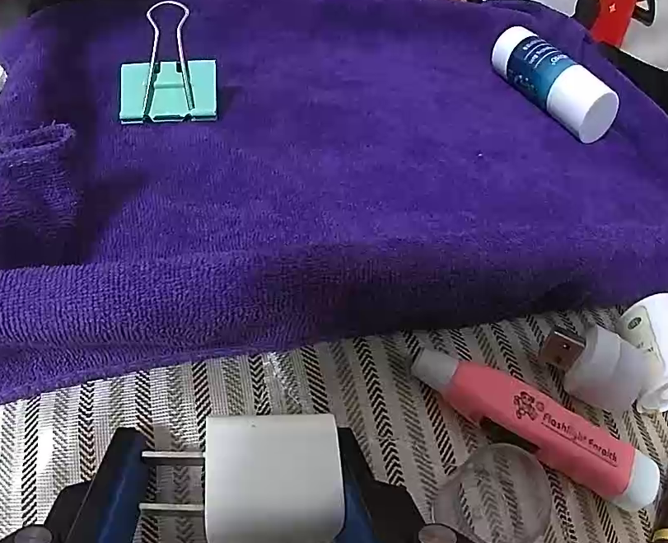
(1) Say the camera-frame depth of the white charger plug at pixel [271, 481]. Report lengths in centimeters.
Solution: 9.6
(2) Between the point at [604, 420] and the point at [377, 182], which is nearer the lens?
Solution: point at [604, 420]
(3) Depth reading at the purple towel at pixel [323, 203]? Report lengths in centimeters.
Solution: 17.8
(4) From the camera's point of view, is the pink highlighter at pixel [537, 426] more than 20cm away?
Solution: No
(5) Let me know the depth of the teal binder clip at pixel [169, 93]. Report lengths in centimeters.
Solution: 19.6
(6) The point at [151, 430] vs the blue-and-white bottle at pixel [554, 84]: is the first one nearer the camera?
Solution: Yes
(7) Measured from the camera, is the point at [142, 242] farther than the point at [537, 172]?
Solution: No
